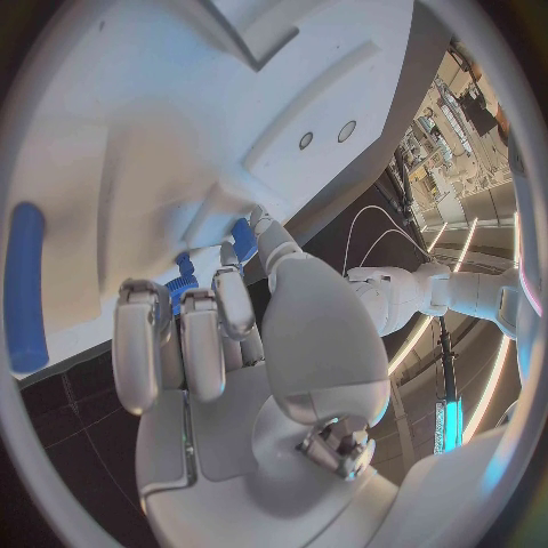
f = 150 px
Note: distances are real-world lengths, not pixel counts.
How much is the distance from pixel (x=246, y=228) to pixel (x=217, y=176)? Straight line: 0.049 m.
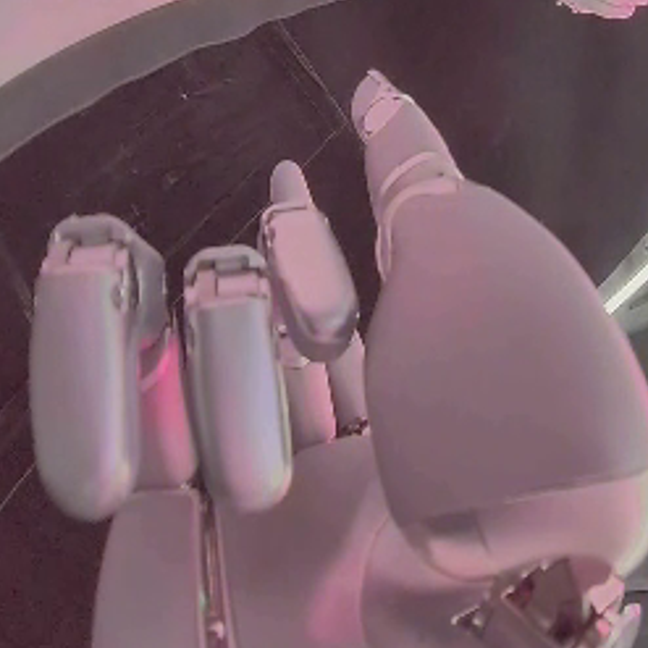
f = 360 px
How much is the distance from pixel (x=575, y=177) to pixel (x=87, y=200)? Straight line: 1.347 m.
